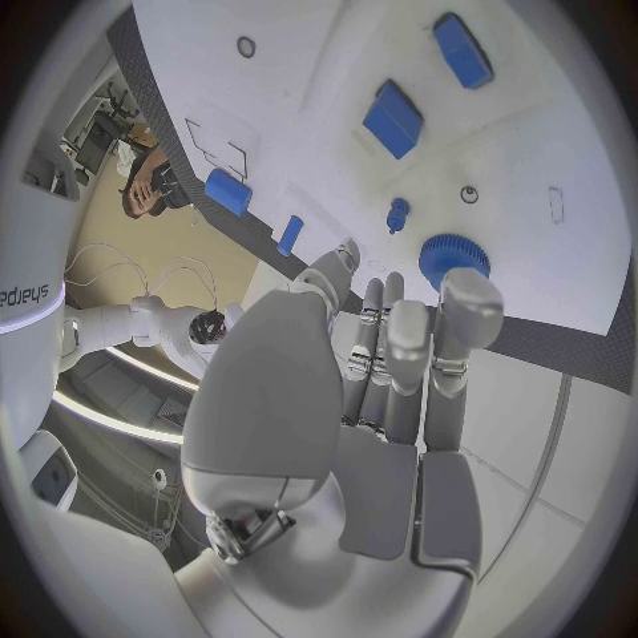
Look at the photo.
Operator: Estimate how far from the lens the point at (282, 202) is. I need it in metres. Reply in plain English.
Robot: Roughly 0.180 m from the viewpoint.
Operator: How far off is the round blue toothed wheel from whoever took this picture, in metres? Reply in plain English. Answer "none" if you can't see it.
Robot: The round blue toothed wheel sits about 0.109 m away.
